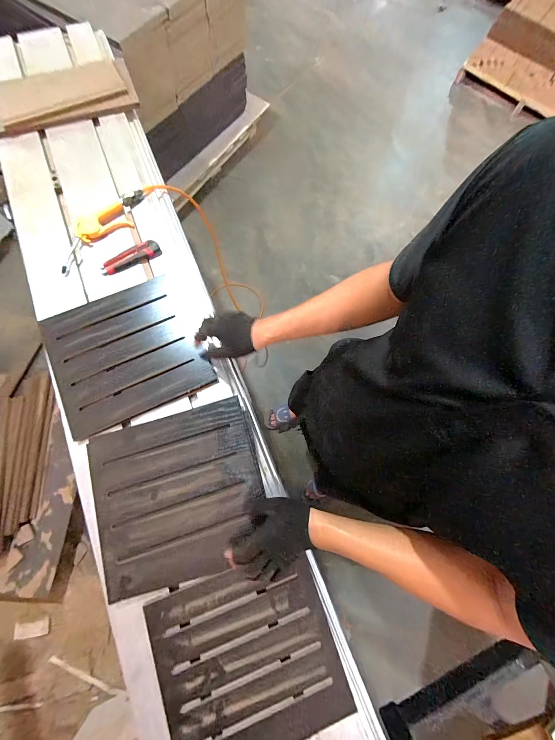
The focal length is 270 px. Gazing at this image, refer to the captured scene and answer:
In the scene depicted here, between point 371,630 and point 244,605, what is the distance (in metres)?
0.988

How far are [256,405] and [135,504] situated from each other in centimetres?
97.8

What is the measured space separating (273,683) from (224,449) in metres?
0.418

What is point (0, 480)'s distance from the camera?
1200mm

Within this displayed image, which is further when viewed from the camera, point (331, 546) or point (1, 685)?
point (1, 685)

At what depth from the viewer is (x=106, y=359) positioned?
2.028 feet

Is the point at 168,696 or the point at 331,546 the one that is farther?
the point at 168,696

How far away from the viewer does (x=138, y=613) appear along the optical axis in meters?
0.503

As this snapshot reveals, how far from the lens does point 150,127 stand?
1408 millimetres

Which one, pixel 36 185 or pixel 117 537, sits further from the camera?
pixel 36 185

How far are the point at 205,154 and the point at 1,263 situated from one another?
4.494ft

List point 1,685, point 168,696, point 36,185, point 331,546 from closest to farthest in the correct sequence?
1. point 331,546
2. point 168,696
3. point 36,185
4. point 1,685

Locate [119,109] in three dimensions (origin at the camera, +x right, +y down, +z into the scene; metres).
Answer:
(-0.458, -0.752, 0.794)

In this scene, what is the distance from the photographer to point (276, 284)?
1.736 meters

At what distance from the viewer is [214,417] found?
1.898ft

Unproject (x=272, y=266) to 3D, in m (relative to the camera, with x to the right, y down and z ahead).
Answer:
(-0.031, -0.658, 1.745)

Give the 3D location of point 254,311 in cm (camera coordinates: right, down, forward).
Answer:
(-14.2, -36.5, 170.1)

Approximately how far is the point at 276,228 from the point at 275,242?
0.099 m

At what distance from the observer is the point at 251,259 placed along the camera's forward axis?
5.665 feet

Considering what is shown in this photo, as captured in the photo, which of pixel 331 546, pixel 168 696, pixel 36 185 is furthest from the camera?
pixel 36 185

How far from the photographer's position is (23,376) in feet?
4.395

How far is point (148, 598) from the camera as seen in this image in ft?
1.679

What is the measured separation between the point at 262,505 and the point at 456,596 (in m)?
0.291
